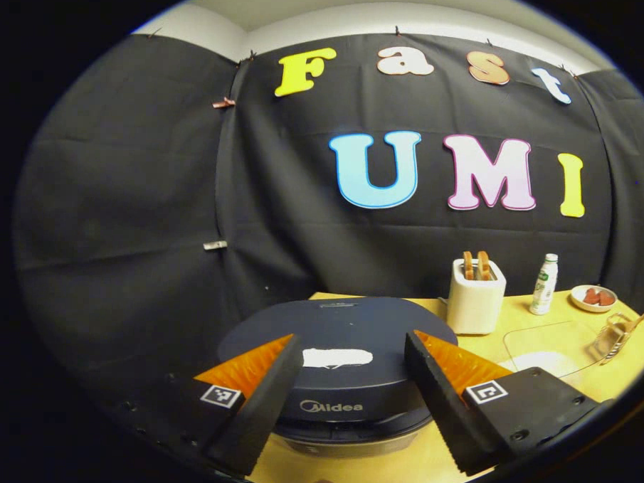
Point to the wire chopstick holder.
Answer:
[610, 331]

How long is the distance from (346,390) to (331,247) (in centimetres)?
72.3

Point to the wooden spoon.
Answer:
(643, 316)

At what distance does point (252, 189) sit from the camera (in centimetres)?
89.5

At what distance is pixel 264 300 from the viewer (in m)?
0.962

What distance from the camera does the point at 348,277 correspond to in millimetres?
831

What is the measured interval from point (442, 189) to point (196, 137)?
38.33 inches

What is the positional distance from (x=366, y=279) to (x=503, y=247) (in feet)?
1.734

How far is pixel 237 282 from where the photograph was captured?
3.104 feet

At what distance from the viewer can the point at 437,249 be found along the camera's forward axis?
0.713 meters

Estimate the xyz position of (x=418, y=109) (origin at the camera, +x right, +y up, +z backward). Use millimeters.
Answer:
(331, 546, -641)

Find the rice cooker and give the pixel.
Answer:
(336, 367)

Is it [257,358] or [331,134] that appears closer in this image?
[257,358]

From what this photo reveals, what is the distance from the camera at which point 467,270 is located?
45.3 centimetres

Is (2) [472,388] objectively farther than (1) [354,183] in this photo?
No

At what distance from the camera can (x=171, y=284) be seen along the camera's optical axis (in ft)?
2.210

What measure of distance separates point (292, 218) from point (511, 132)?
0.923 meters

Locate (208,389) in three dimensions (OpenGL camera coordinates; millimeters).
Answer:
(-52, -72, -70)

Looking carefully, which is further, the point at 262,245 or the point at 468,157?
the point at 262,245

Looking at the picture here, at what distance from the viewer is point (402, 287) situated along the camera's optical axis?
2.564ft
